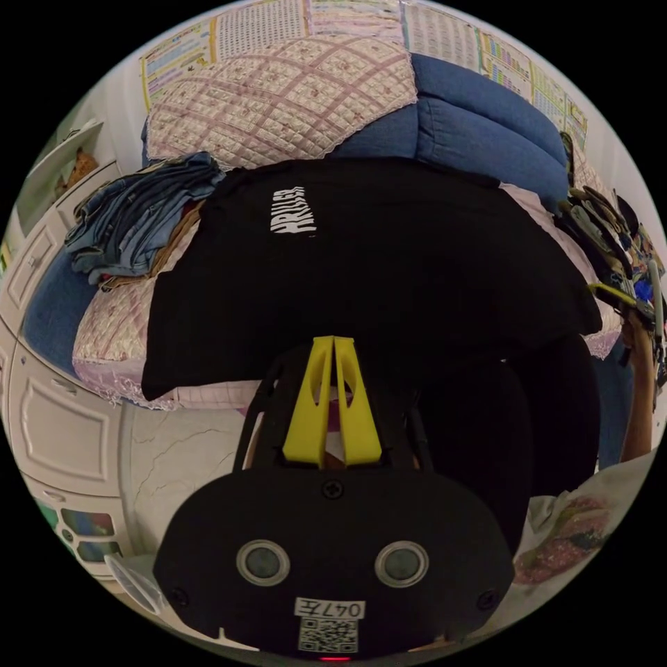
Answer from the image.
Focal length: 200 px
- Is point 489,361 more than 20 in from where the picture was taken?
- No.
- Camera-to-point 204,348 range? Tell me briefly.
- Roughly 12.6 in from the viewpoint.
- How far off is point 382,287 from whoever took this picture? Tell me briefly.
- The depth is 14.2 in.
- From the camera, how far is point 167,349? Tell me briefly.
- It's roughly 12.7 in from the lens.
